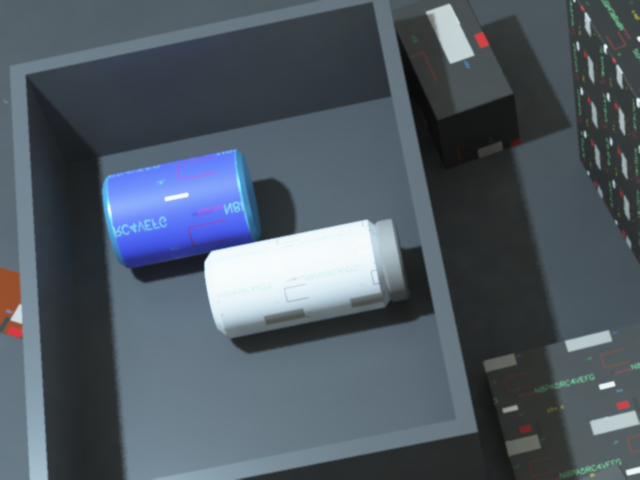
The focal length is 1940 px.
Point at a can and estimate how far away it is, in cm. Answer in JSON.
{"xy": [181, 209], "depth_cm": 147.1}
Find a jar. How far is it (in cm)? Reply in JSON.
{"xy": [306, 277], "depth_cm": 142.4}
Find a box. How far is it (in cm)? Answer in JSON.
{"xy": [455, 80], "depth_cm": 150.4}
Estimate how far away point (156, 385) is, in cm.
146.5
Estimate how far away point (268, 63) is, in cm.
153.4
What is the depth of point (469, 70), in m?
1.51
